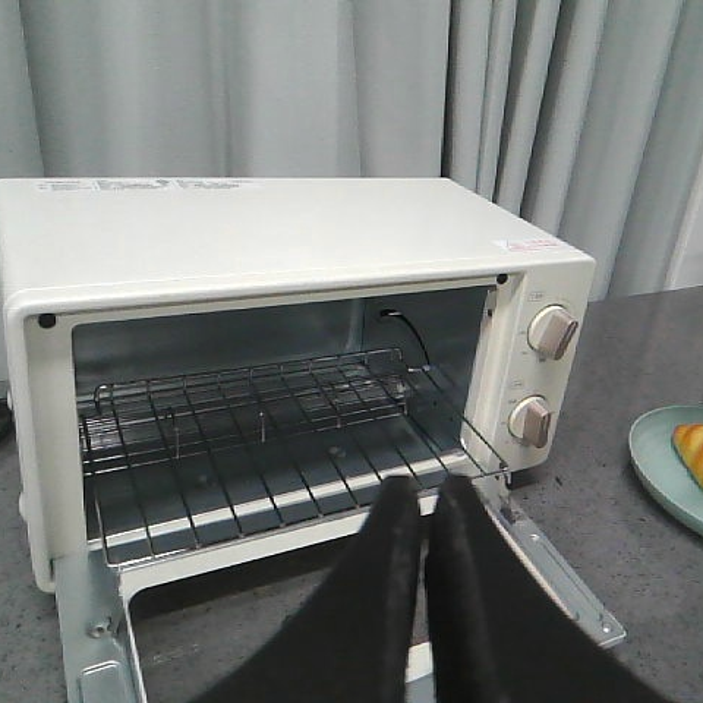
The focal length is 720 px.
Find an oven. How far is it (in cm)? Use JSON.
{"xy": [239, 350], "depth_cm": 60.5}
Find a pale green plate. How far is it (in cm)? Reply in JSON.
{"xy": [665, 476], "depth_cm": 61.3}
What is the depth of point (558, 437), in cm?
65.8
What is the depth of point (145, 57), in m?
0.59
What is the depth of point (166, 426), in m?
0.53
